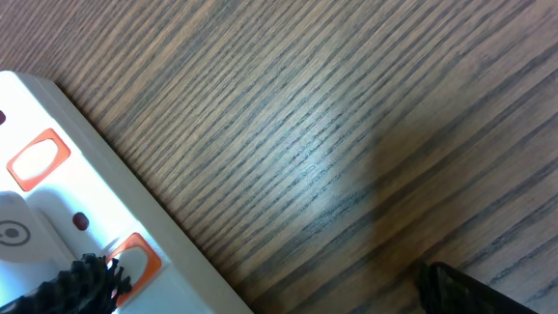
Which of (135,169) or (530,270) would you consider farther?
(135,169)

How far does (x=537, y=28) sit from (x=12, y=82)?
0.615 feet

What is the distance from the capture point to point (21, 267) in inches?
3.27

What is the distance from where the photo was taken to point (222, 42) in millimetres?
122

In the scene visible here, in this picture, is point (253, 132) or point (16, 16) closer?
point (253, 132)

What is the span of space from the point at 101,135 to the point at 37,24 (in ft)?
0.216

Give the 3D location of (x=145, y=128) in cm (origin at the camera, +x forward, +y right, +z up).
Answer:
(13.0, -5.6, 1.2)

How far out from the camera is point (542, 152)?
9.4 cm

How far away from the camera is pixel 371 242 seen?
10.6cm

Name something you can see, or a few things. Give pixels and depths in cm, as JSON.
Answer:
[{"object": "socket", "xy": [26, 212], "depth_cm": 9.5}]

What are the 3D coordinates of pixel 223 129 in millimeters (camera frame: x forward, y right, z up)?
(121, -21, 10)

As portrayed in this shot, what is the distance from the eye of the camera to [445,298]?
0.281 ft

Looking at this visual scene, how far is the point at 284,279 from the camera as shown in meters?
0.114

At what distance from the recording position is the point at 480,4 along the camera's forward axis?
9.9cm

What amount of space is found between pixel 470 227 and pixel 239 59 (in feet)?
0.322

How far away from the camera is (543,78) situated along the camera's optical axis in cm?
9.5

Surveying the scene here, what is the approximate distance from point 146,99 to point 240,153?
4.8cm
